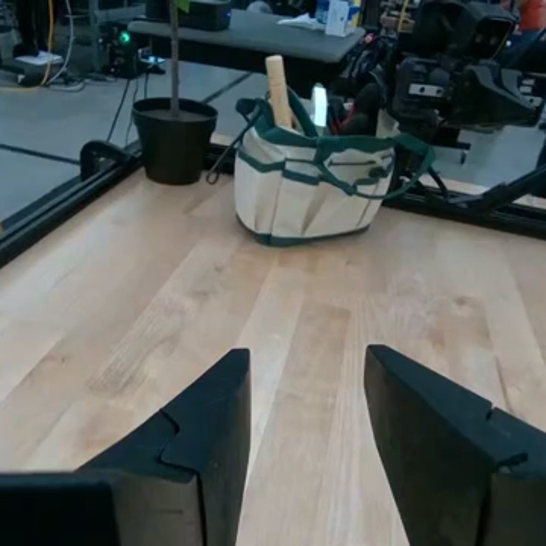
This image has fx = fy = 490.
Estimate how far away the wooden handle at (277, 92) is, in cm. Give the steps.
Actual size ≈ 6.6 cm
Opposite edges: (273, 57), (282, 126)
Size in pixels = √((282 − 273)² + (126 − 57)²) = 70 px
Distance from the camera = focal length × actual size ÷ size in pixels = 490 × 6.6 ÷ 70 = 46.2 cm
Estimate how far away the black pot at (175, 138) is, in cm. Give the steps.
Actual size ≈ 9.4 cm
Opposite edges: (140, 141), (208, 141)
Size in pixels = 208 − 140 = 68 px
Distance from the camera = focal length × actual size ÷ size in pixels = 490 × 9.4 ÷ 68 = 67.7 cm
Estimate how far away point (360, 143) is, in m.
0.511
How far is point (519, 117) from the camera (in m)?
0.461
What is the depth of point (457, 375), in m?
0.431
